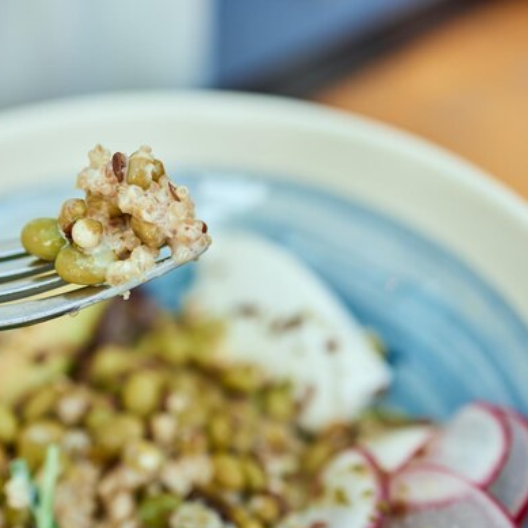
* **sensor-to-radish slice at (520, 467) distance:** 0.292m
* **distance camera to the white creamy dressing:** 0.349m
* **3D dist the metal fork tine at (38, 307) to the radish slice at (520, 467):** 0.122m
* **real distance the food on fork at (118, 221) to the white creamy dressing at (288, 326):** 0.100m
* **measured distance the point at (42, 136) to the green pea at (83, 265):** 0.132m
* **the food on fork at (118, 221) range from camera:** 0.262m
